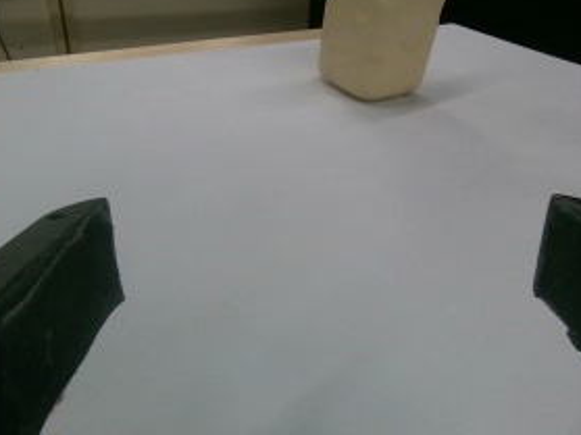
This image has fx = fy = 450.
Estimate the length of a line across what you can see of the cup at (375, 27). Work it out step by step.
Actual size ≈ 9.8 cm
Endpoints: (326, 14), (432, 44)
Size in the image = √((432 − 326)² + (44 − 14)²) = 110 px
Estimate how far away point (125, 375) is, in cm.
16.7
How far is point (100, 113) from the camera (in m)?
0.340
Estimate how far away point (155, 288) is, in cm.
20.3
